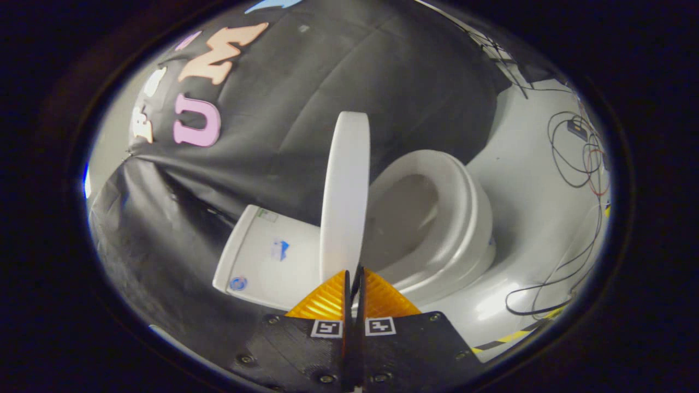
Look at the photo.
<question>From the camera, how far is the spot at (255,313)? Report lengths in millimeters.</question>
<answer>555 mm</answer>
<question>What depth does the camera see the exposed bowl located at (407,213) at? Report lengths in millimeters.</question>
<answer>439 mm</answer>
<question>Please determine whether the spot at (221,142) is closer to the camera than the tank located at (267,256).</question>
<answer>no</answer>
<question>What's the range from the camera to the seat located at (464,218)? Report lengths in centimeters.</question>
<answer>21.9 cm</answer>
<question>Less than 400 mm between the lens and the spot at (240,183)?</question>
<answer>no</answer>
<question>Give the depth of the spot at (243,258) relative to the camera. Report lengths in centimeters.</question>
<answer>39.2 cm</answer>
